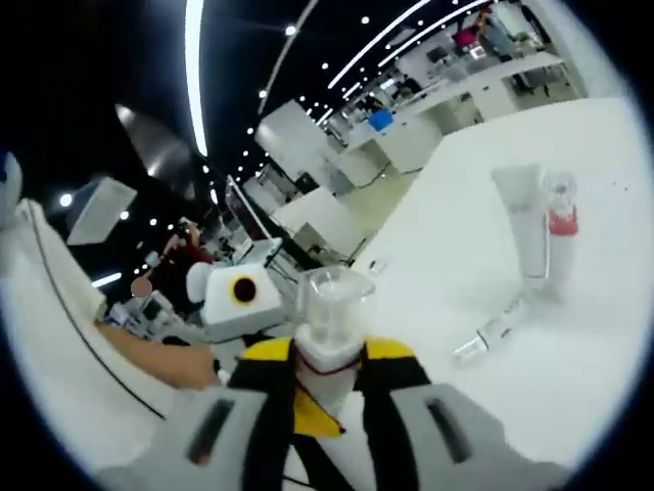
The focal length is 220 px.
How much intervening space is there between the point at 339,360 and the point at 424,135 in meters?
2.69

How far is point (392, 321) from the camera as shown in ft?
1.18

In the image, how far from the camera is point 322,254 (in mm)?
2279

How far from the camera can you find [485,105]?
1277mm

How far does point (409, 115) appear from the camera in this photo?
2.21 meters

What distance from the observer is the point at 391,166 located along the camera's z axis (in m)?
3.52

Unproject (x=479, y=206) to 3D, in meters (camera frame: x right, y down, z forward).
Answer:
(0.341, -0.083, 0.389)

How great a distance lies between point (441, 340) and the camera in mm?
261

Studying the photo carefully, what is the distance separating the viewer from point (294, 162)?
4.32 meters

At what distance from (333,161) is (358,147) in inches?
24.31

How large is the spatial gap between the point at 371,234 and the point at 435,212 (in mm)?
1779

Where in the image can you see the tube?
(521, 220)

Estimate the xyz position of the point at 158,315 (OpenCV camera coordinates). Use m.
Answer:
(-3.859, 1.654, 3.517)

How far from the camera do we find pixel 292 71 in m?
3.07

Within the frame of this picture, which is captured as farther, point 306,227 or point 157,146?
point 306,227

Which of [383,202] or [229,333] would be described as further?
[383,202]

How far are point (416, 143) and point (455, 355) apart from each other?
104.51 inches

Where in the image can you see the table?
(603, 338)

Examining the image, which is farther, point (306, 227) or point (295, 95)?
point (295, 95)
